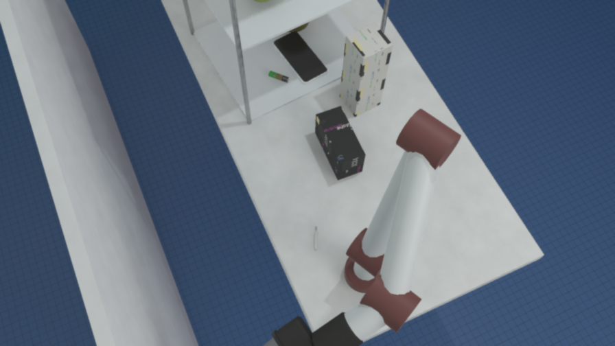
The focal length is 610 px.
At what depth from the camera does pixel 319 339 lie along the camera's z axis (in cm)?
93.9

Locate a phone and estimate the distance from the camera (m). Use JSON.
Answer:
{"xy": [300, 57], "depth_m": 1.508}

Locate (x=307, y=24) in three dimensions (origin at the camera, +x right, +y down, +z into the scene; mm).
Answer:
(-1, -378, 1557)

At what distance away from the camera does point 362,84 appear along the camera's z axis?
1332 millimetres

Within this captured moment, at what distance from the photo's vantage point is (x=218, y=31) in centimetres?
155.2

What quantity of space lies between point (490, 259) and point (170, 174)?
4.374 feet

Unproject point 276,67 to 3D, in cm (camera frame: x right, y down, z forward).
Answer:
(-7.5, -25.9, 150.3)

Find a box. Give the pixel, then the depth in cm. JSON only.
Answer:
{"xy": [364, 68], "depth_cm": 128.4}

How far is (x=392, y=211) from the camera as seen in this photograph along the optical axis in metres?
1.012

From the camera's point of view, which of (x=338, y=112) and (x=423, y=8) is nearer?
(x=338, y=112)

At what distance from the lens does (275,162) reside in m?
1.393

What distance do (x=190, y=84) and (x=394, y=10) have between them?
927 mm

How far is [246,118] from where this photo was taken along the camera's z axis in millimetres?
1415

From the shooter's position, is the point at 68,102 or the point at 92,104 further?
the point at 92,104

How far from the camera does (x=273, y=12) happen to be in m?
1.243

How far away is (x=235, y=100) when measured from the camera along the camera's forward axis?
1462mm

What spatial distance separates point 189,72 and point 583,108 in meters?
1.578

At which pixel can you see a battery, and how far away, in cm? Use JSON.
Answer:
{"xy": [279, 76], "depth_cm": 147.5}

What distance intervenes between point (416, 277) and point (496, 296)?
92.2 cm
